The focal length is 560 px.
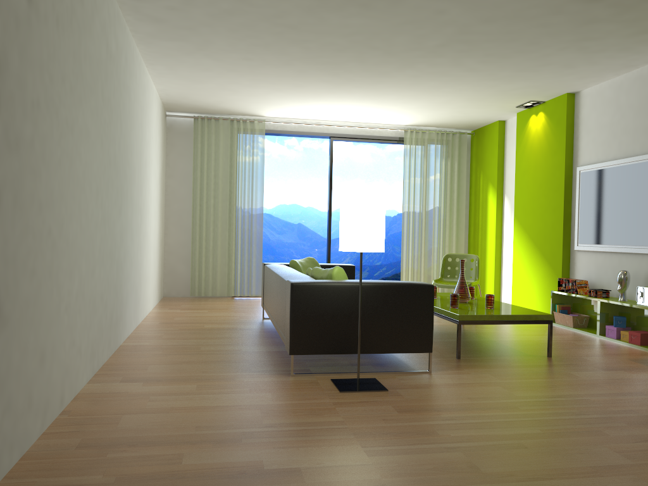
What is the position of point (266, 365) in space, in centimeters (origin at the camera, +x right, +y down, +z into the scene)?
(-41, 88, 403)

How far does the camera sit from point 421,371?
3.91 metres

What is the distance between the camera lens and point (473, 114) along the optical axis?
301 inches

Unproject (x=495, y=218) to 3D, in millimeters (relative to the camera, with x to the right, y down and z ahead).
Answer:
(2450, -358, 8033)

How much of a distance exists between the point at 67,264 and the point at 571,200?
18.0 feet

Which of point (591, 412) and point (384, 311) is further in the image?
point (384, 311)

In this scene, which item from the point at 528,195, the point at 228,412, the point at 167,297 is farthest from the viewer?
the point at 167,297

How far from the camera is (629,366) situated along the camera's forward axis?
4.26 metres

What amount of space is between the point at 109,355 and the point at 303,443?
219cm

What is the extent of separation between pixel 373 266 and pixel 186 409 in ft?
39.2

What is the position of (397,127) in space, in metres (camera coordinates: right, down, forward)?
(1.13, -1.78, 8.65)

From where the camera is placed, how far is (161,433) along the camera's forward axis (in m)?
2.63

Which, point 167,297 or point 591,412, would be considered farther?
point 167,297

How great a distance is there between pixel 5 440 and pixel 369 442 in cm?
150

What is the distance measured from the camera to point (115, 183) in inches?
167

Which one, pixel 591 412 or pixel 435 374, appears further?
pixel 435 374

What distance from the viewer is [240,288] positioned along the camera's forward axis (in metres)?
8.16

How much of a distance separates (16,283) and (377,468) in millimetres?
1622

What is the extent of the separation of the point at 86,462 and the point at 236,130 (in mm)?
6318

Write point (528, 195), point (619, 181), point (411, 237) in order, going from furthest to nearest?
point (411, 237) → point (528, 195) → point (619, 181)

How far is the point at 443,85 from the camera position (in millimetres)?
6215

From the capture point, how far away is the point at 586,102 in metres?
6.23

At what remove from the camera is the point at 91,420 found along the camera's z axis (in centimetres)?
278
